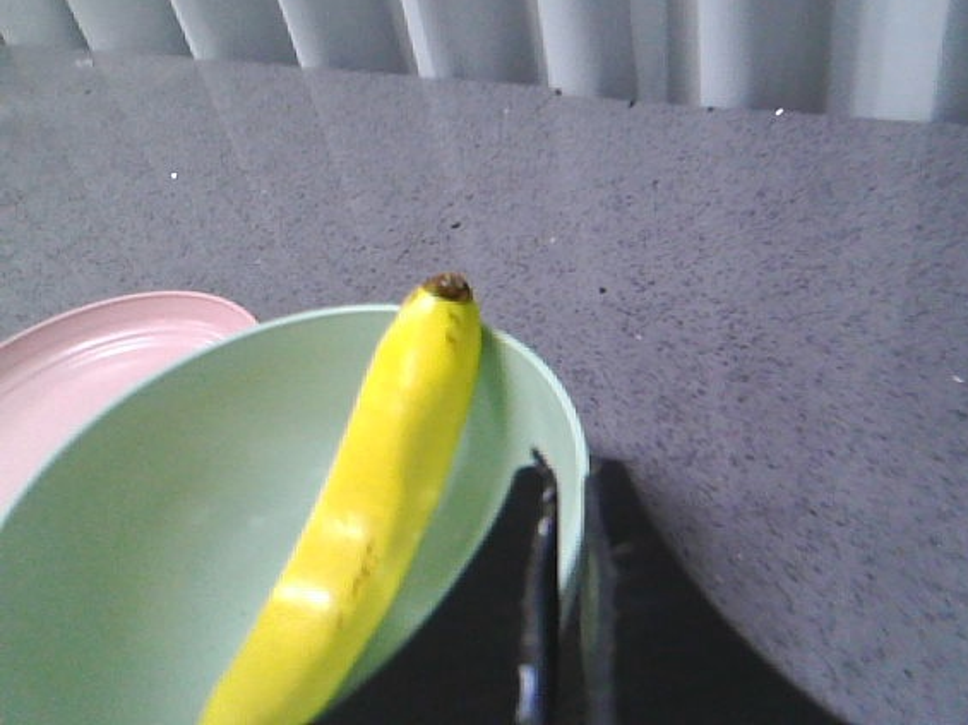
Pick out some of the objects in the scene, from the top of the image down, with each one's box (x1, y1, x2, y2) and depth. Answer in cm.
1. yellow toy banana: [200, 274, 481, 725]; 29.4 cm
2. pink plate: [0, 291, 255, 518]; 47.7 cm

